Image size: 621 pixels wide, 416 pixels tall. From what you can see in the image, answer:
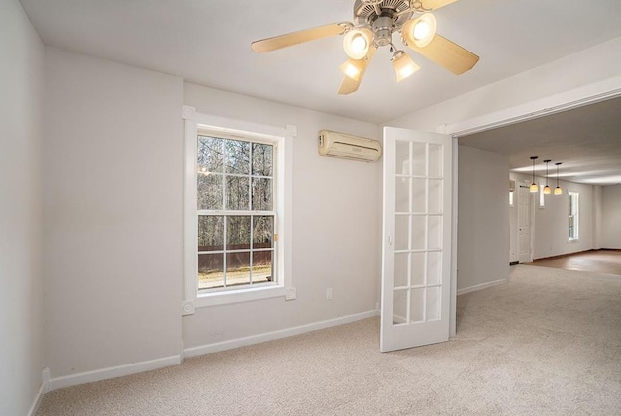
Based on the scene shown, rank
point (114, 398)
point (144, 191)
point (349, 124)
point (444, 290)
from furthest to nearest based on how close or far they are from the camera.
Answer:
point (349, 124) → point (444, 290) → point (144, 191) → point (114, 398)

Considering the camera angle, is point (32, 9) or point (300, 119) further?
point (300, 119)

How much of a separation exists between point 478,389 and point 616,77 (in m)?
2.31

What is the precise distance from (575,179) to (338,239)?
9.77 m

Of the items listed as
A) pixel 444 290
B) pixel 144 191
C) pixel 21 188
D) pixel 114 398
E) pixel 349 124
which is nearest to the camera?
pixel 21 188

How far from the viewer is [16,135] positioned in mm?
1676

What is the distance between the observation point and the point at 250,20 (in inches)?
72.8

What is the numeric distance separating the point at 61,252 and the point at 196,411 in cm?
147

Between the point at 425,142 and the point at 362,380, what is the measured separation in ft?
7.17

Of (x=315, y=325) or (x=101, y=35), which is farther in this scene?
(x=315, y=325)

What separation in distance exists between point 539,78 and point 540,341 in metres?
2.47

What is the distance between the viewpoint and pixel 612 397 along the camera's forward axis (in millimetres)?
2093

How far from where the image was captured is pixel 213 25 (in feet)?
6.25

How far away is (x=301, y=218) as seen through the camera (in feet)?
11.0

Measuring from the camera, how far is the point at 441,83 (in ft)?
9.00

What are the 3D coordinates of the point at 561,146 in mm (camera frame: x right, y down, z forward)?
(4183, -1034, 5123)

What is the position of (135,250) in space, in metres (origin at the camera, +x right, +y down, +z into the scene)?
(-1.40, 0.34, 2.46)

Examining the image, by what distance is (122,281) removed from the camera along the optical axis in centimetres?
240

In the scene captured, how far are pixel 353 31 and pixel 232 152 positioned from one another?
199 cm

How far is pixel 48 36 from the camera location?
2.04 metres

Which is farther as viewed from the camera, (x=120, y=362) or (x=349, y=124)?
(x=349, y=124)

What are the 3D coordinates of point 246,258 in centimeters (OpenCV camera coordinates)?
(-66, 51, 316)

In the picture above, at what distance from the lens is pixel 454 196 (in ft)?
10.4
